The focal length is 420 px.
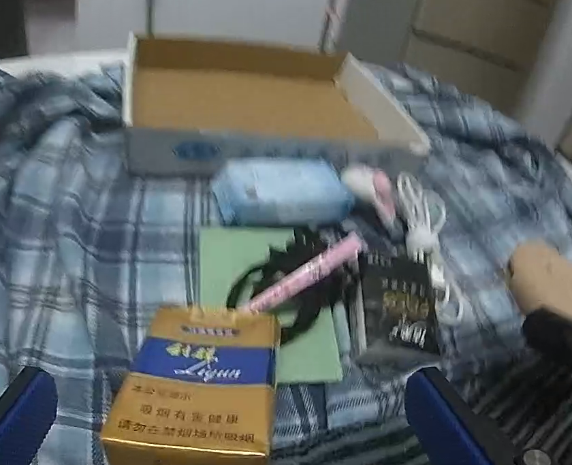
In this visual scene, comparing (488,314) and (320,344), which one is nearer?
(320,344)

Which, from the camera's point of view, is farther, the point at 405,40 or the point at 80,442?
the point at 405,40

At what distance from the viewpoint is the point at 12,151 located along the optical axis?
0.774 ft

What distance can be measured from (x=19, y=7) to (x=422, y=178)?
3.375 ft

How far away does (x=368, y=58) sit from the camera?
4.220 feet

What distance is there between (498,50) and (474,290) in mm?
1177

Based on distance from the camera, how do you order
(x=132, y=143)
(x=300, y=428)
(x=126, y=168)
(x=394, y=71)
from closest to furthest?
(x=300, y=428) < (x=132, y=143) < (x=126, y=168) < (x=394, y=71)

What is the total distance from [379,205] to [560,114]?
169.4 centimetres

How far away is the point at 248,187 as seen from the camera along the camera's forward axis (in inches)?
10.00

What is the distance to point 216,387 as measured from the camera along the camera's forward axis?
0.138 meters

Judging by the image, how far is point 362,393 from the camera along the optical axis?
0.187 metres

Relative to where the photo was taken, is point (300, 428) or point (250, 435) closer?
point (250, 435)

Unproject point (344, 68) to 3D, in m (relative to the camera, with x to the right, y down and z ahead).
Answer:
(0.070, -0.187, 0.453)

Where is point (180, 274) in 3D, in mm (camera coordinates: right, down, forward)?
(-58, 23, 226)

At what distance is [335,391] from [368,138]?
0.267 m

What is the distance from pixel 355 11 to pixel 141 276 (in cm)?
142.1

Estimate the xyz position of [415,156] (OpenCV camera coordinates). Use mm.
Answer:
(108, -62, 333)

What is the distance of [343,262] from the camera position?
0.700 feet

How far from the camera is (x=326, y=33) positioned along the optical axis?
1.156 metres

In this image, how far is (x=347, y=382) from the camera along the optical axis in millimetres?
194

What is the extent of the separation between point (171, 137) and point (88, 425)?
18.2 centimetres

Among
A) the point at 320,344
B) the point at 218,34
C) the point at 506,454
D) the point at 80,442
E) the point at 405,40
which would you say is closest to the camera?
the point at 506,454

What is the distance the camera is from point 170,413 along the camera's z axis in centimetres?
12.3
